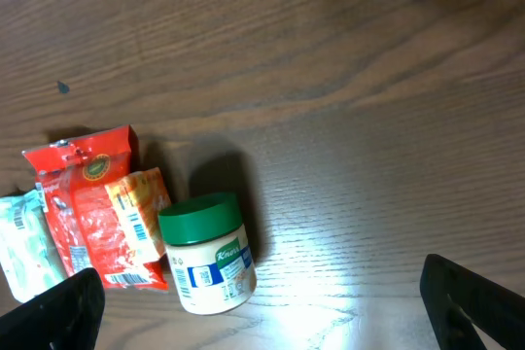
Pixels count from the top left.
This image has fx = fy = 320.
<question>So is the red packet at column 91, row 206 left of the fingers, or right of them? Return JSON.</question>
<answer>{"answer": "left"}</answer>
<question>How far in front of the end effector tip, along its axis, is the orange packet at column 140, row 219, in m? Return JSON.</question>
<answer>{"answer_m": 0.145}</answer>
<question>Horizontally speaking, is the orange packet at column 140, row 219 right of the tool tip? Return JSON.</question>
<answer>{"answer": false}</answer>
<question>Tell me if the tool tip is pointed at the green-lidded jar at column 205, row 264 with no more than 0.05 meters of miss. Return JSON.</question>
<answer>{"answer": false}</answer>
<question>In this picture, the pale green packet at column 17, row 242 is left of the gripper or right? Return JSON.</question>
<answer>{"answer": "left"}</answer>
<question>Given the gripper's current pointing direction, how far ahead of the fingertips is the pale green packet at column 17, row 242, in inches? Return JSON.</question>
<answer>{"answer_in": 8.1}</answer>
